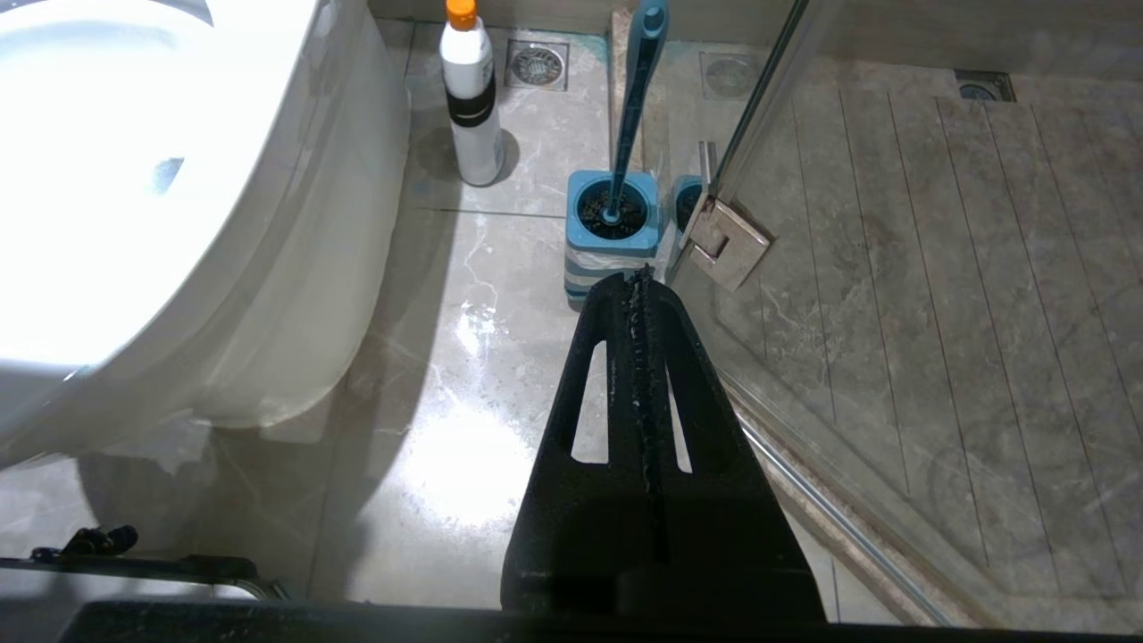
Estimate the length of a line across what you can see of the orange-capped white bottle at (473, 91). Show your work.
Actual size: about 6.4 cm
Opposite edges: (445, 95), (497, 88)
Size in the image = sqrt((497 - 445)^2 + (95 - 88)^2) = 52 px
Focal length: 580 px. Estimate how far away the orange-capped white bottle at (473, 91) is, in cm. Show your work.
Distance = focal length * actual size / size in the image = 580 * 6.4 / 52 = 71.4 cm
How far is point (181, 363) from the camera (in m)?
0.374
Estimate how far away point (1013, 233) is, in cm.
33.2
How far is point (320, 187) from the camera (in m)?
0.525
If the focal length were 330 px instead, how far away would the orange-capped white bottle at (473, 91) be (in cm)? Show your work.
Distance = focal length * actual size / size in the image = 330 * 6.4 / 52 = 40.6 cm
